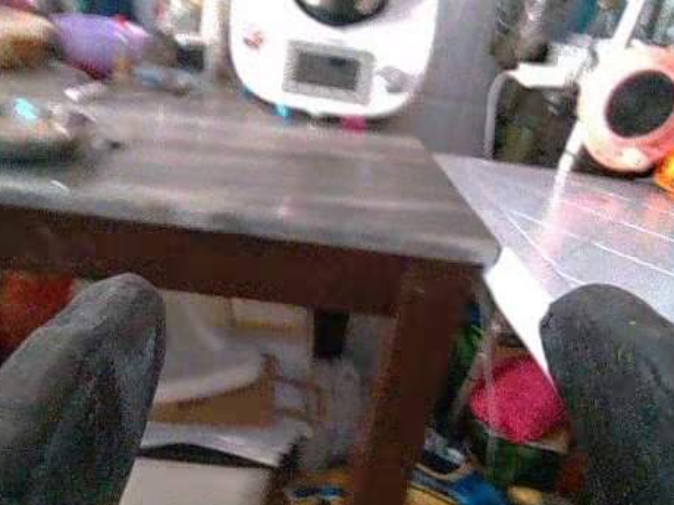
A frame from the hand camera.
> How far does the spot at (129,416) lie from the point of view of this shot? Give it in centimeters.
~8.2 centimeters
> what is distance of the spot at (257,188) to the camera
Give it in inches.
~20.4 inches
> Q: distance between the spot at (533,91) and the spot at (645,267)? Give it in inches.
~21.9 inches
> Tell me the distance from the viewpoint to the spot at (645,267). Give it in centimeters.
~49.5 centimeters
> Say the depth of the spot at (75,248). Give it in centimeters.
~47.5 centimeters
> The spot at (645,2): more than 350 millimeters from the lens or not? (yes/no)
Yes
